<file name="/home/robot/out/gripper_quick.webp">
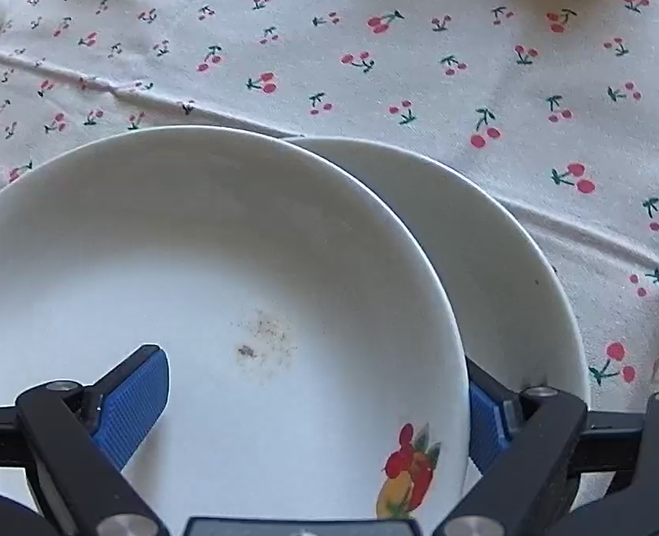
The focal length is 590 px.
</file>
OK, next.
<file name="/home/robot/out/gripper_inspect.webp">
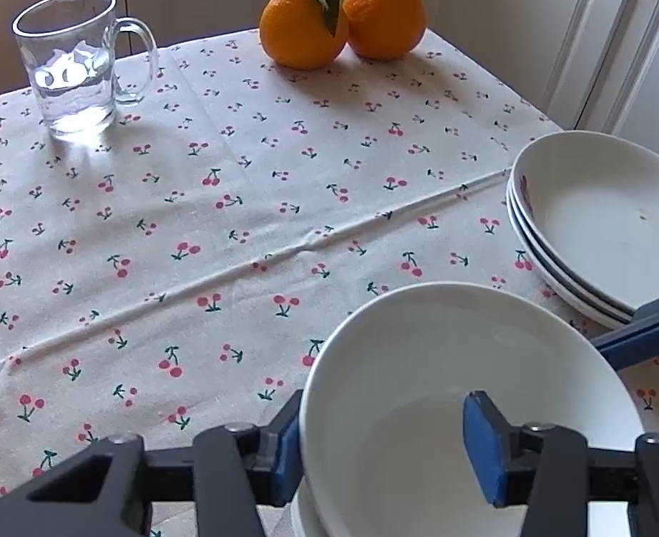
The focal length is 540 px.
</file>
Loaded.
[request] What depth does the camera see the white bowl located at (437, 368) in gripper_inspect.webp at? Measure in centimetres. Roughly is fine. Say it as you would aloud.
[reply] sixteen centimetres
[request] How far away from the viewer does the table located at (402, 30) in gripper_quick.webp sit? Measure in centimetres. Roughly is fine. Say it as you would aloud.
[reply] twenty-six centimetres
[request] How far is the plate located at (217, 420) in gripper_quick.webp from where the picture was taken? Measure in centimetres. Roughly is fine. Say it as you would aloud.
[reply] fifteen centimetres
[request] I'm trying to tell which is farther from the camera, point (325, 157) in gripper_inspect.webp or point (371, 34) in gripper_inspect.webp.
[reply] point (371, 34) in gripper_inspect.webp
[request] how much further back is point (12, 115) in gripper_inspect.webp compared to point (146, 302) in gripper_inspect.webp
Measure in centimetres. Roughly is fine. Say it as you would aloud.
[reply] eleven centimetres
